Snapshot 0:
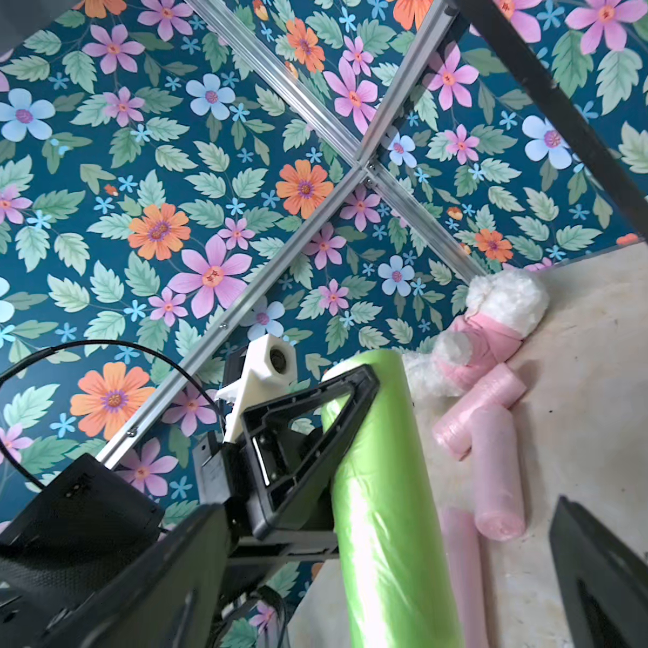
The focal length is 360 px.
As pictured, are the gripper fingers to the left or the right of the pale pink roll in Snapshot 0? Left.
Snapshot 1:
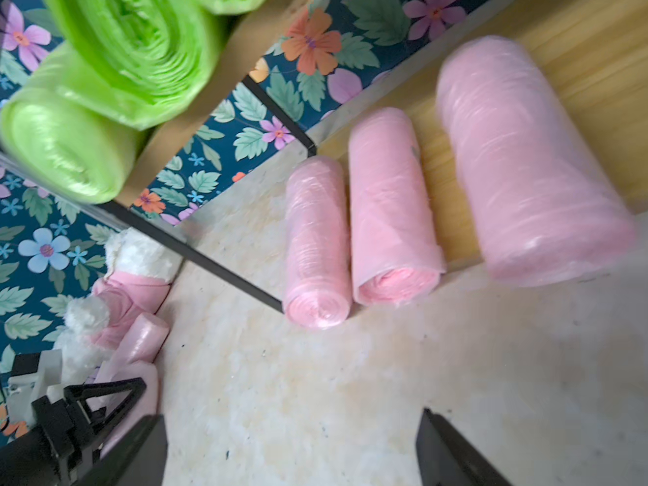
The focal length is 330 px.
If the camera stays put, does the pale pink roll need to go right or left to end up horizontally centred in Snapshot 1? Left.
